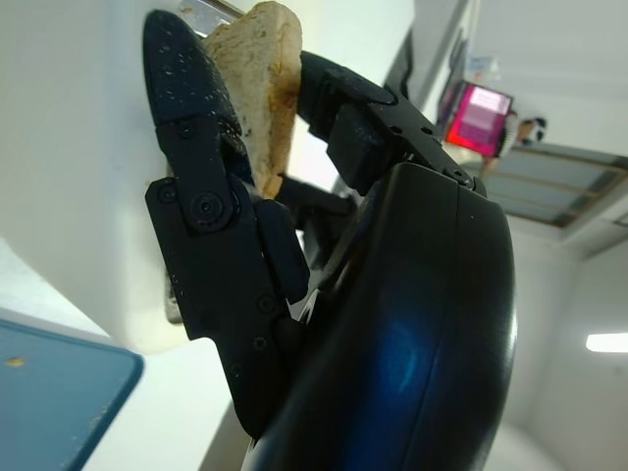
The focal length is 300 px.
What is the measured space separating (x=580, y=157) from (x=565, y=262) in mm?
1561

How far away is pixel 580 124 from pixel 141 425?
3.795 metres

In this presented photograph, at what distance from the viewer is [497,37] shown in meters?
2.363

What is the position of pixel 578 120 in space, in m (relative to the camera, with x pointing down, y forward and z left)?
(-1.022, 2.648, -2.497)

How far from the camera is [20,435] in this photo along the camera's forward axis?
258 mm

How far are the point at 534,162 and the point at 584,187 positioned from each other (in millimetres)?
708

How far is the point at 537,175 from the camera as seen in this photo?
364.2 centimetres

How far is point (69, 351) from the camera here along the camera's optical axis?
0.908 feet

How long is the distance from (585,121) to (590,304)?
223.0 cm

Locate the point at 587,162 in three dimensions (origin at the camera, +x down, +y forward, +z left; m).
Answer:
(-0.760, 3.168, -3.079)

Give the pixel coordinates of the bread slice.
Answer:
(266, 79)

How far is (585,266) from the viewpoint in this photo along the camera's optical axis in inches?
151.41

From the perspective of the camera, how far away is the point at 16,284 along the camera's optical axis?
0.225 metres

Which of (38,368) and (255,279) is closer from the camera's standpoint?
(255,279)

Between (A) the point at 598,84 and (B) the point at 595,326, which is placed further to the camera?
(B) the point at 595,326

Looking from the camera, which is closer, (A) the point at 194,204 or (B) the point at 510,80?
(A) the point at 194,204

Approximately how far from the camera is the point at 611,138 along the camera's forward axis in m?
2.629

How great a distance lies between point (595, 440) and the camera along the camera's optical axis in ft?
8.407
